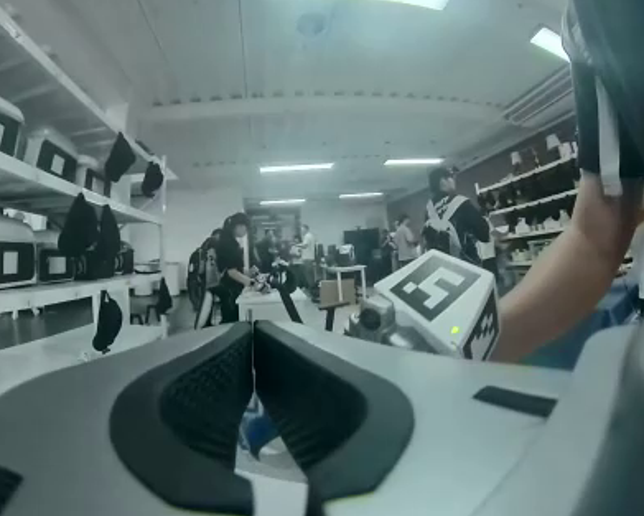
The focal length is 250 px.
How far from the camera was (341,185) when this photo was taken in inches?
196.49

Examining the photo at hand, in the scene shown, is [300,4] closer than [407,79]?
Yes

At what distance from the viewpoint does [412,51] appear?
193.9 cm

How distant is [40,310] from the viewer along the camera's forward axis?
79.72 inches

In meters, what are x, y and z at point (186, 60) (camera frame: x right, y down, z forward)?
(-1.087, -1.716, 1.495)

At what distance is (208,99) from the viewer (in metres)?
2.14

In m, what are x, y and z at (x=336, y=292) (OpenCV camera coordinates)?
(0.295, 0.675, 5.064)

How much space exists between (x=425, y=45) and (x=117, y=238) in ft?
9.58

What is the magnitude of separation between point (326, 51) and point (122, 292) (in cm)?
283.9

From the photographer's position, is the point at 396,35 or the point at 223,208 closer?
the point at 396,35

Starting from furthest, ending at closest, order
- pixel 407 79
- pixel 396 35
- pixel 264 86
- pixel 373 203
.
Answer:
pixel 373 203 → pixel 407 79 → pixel 264 86 → pixel 396 35

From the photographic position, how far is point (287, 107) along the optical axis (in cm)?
244.1

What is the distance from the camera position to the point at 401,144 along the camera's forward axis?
4188mm

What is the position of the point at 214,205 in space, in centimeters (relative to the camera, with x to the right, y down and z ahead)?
(-204.9, -99.3, 442.4)

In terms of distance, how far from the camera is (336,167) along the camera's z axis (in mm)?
4530

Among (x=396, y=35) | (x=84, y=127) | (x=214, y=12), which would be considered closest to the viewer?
(x=84, y=127)

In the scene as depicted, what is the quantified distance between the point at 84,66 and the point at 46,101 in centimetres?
106.0

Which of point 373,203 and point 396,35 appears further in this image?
point 373,203

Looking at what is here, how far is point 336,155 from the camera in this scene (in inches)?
173.36

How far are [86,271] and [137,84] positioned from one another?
199.9 cm

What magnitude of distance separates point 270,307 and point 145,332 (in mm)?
1003

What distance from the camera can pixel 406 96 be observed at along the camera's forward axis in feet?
8.99

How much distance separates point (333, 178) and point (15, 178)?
4779mm
